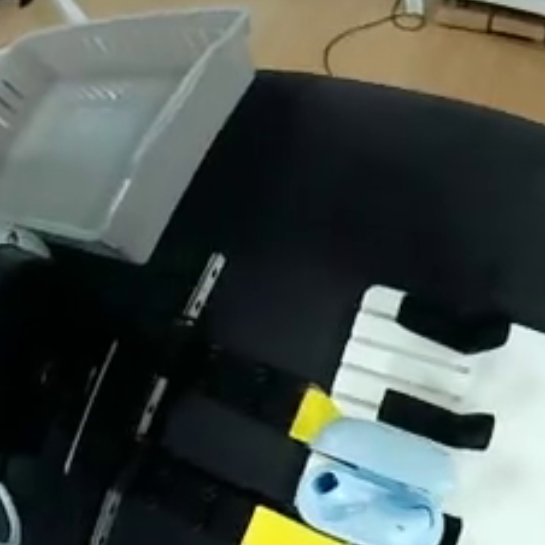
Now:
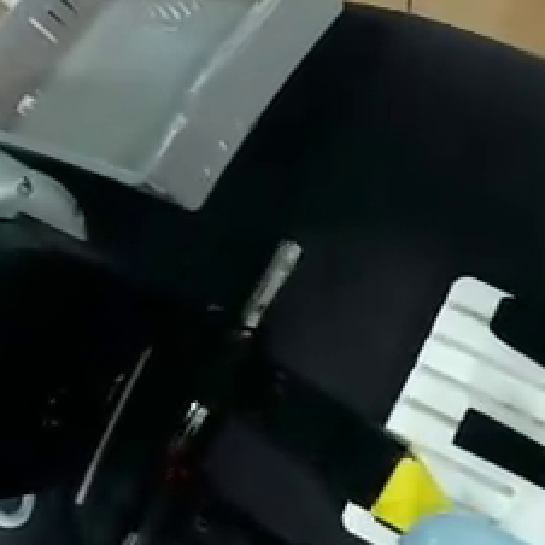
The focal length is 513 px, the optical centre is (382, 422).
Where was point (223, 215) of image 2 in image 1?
[167, 254]
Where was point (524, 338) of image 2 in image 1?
[429, 327]
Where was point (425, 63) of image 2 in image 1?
[327, 114]
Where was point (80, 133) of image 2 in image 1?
[39, 207]
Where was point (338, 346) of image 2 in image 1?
[276, 358]
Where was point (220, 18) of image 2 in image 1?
[151, 95]
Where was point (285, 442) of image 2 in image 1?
[225, 392]
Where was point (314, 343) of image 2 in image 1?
[255, 359]
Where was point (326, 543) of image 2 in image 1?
hidden
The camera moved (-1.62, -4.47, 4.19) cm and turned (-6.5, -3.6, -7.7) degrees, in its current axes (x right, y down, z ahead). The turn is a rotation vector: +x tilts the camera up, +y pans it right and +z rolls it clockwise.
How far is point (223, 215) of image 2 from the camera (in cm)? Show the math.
Same point in image 1: (167, 254)
Lens distortion: too large to triangulate
Depth ≈ 30.8 cm
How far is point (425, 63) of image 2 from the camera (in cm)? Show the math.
Same point in image 1: (327, 114)
Lens distortion: too large to triangulate
Depth ≈ 29.7 cm
